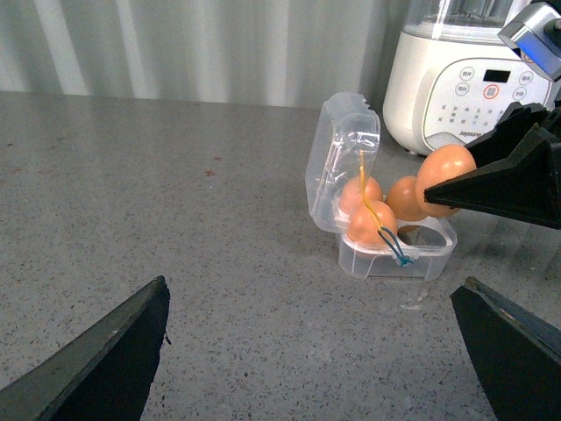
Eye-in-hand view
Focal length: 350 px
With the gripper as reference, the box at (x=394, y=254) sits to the right.
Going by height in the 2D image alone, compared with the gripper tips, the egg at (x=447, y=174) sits higher.
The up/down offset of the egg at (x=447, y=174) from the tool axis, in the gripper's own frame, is 0.030 m down.
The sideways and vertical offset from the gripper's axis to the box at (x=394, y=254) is 0.086 m right and 0.102 m down.
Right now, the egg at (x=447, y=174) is 0.192 m from the gripper tips.
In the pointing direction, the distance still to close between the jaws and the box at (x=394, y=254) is 0.155 m.
